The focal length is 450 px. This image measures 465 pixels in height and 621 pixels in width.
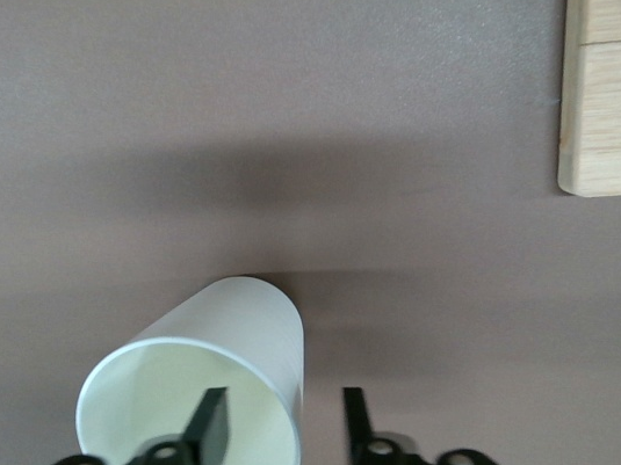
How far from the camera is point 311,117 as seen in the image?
189 mm

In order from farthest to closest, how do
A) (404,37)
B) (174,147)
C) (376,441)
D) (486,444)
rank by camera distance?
(486,444) → (174,147) → (404,37) → (376,441)

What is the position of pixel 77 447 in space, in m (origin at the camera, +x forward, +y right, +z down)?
(0.250, -0.132, 0.122)

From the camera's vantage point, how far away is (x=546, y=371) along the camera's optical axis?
0.678ft

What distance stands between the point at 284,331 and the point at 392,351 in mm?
64

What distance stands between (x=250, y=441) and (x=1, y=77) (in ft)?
0.625

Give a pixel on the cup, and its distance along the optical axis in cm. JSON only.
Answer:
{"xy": [246, 328], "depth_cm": 15.5}

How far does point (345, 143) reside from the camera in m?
0.190

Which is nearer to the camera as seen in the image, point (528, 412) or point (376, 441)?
point (376, 441)

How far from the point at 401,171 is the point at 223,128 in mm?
78

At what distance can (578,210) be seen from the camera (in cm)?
18.6

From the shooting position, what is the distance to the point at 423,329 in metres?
0.208

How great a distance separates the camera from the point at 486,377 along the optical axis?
21.1 centimetres

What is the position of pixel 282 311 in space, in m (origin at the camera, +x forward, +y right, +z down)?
(0.190, -0.012, 0.034)

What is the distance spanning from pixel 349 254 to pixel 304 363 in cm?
6.1

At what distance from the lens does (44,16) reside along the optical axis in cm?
19.0

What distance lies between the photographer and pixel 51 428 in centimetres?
24.8

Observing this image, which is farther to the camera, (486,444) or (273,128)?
(486,444)
